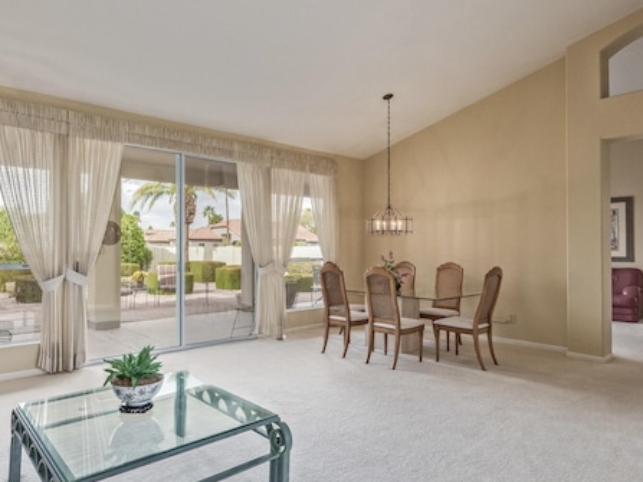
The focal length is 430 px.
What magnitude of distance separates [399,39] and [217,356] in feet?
12.2

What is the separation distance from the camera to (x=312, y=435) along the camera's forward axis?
8.98 feet

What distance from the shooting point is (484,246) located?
585 centimetres

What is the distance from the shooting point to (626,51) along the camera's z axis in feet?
17.9

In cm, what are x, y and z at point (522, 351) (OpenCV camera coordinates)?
(229, 129, 514)

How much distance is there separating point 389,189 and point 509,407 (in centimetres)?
383

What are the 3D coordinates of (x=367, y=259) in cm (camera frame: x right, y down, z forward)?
(72, 32, 711)

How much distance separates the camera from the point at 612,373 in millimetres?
4342

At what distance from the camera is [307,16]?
358 centimetres

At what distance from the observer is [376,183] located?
7.03 m

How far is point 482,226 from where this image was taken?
5.86m

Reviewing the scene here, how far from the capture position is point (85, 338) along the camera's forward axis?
4.07 metres

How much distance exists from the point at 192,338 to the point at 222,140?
97.7 inches

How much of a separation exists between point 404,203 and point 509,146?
5.28 feet

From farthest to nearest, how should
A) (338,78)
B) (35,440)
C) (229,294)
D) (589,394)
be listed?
(229,294) → (338,78) → (589,394) → (35,440)

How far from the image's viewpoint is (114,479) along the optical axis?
6.91 ft

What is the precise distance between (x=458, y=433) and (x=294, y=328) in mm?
3636

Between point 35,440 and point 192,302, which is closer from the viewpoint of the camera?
point 35,440

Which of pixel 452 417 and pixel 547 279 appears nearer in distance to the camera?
pixel 452 417

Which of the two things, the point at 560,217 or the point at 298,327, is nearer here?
the point at 560,217

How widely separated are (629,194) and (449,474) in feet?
24.8

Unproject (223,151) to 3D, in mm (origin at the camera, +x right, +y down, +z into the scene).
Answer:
(-1235, -1106, 5294)

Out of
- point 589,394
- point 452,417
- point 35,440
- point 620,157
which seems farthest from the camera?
point 620,157
